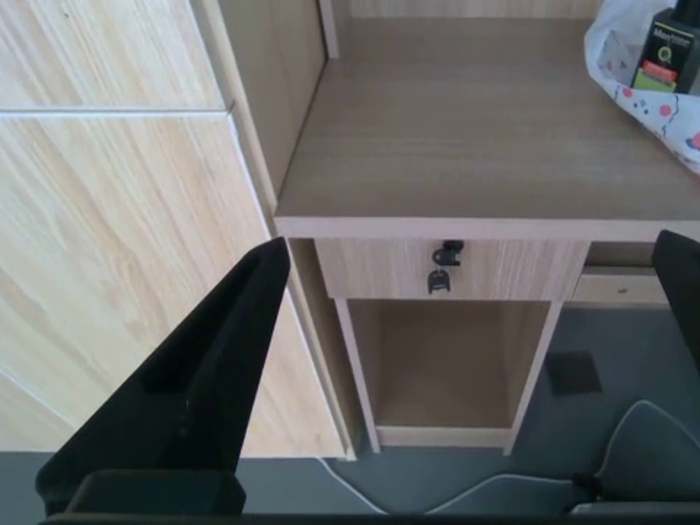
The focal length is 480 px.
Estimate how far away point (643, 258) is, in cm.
55.8
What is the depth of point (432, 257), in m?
0.50
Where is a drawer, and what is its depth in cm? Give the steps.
Position in the image: (376, 269)
Edge pixels: (322, 268), (579, 271)
Apparent span = sqrt((579 - 322)**2 + (271 - 268)**2) = 257 px
Physical span ~ 28.9 cm
Distance from the camera = focal length * physical span / apparent span = 480 * 28.9 / 257 = 54.0 cm
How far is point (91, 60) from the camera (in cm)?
35.0
